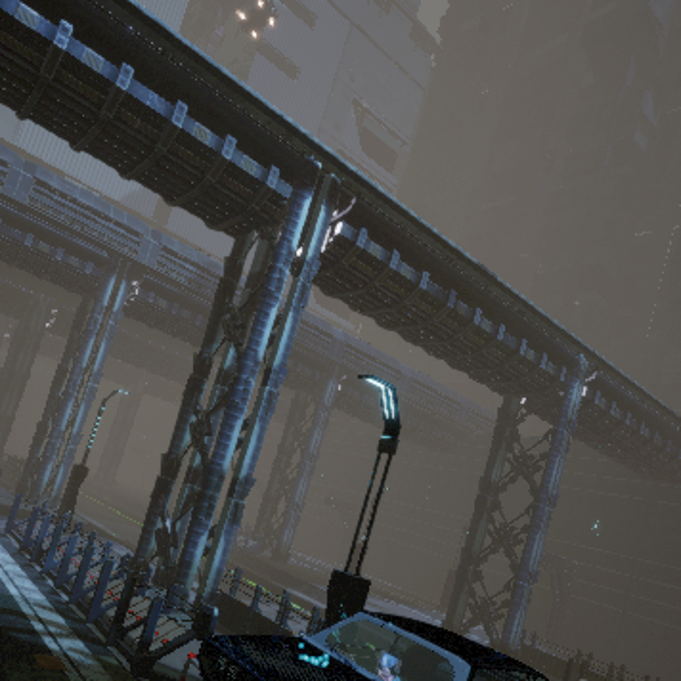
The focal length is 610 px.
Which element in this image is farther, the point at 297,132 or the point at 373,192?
the point at 373,192

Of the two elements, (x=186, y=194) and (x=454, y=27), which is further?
(x=454, y=27)

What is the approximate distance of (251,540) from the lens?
34169 millimetres

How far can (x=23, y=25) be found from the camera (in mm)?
12586

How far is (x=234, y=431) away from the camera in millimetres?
14892

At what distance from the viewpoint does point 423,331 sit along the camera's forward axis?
21150 millimetres

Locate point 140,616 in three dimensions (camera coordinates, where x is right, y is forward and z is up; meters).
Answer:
(-3.68, 10.26, -5.07)

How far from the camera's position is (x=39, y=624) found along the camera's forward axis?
9.69m

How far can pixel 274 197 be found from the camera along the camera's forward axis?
16.4m

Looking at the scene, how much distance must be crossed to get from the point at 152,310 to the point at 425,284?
614 inches

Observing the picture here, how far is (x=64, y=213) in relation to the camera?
87.0ft

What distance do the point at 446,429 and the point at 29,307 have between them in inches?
1162

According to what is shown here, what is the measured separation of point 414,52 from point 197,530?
74.9 meters

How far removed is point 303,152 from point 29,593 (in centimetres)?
1228

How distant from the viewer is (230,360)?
1785cm

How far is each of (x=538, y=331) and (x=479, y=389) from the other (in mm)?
42621

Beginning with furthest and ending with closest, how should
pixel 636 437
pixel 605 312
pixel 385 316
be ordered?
1. pixel 605 312
2. pixel 636 437
3. pixel 385 316

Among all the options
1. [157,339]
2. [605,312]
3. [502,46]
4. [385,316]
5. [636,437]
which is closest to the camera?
[385,316]

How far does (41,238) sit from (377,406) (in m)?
21.2

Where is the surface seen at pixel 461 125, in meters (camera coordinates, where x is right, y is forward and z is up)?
(14.37, 83.34, 25.64)

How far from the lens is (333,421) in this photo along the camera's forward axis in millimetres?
55031

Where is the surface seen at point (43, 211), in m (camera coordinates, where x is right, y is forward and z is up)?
(-12.73, 26.08, 5.33)

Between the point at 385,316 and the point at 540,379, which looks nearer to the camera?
the point at 385,316
